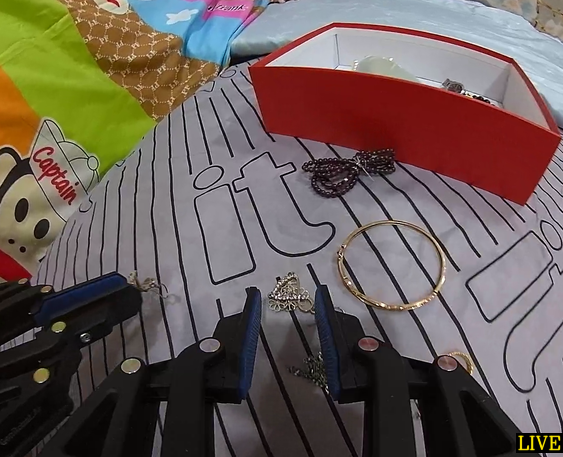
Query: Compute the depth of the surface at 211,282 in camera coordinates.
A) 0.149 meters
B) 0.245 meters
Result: A) 0.149 meters
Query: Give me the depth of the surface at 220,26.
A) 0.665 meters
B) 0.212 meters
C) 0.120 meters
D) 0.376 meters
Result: D) 0.376 meters
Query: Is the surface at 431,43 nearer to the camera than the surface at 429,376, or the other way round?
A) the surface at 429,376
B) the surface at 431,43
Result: A) the surface at 429,376
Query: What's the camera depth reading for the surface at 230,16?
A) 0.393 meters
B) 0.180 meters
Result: A) 0.393 meters
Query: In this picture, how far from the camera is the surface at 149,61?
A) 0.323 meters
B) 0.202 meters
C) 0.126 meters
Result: A) 0.323 meters
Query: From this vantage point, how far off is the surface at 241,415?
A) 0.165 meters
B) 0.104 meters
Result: B) 0.104 meters
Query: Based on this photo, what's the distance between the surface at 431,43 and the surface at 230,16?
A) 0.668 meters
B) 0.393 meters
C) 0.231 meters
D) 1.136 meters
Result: B) 0.393 meters
